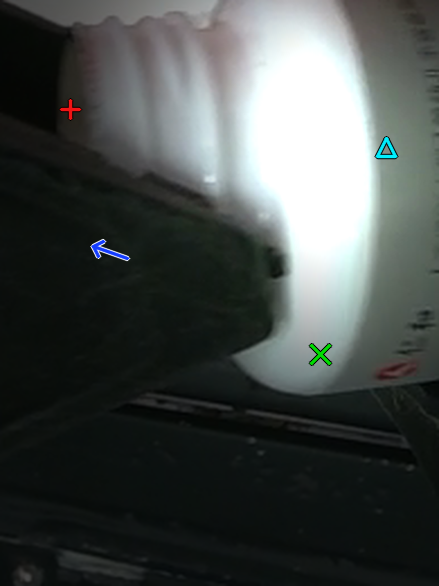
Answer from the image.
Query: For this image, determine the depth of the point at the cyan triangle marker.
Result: 8.1 centimetres
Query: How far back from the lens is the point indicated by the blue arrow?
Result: 7.6 centimetres
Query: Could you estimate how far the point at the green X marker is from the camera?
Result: 9.1 centimetres
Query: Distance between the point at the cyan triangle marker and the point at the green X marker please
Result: 2.3 centimetres
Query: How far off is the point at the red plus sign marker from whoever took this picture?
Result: 9.4 centimetres
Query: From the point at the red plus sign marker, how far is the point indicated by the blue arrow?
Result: 2.5 centimetres
